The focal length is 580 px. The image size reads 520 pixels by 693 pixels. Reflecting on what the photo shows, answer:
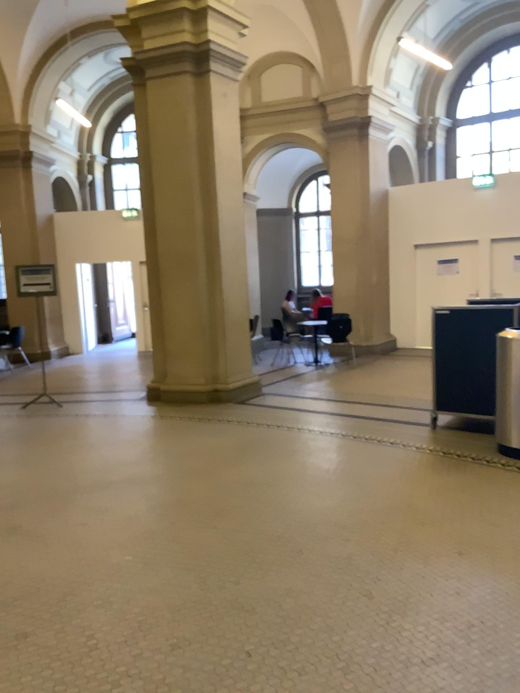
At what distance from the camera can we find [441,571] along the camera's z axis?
2.98m

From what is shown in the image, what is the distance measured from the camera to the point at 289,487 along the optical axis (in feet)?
13.8

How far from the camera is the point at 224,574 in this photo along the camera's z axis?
9.97ft

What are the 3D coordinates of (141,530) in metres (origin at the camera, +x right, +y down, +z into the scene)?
(-0.73, 1.19, 3.60)

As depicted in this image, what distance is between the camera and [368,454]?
4.86m

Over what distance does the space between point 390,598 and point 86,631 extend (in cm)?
140

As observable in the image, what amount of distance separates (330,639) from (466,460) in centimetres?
253

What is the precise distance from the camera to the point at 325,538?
3.38 meters

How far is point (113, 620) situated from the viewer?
268 centimetres

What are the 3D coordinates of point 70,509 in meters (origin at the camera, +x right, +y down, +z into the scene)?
(-1.29, 1.16, 3.97)

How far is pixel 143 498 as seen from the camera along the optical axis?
13.5 ft

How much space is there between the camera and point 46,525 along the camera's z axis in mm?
3740

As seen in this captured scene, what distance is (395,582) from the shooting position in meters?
2.90

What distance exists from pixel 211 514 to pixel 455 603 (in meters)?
1.64

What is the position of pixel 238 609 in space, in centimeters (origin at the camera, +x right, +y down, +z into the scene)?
(-10, 126, 272)
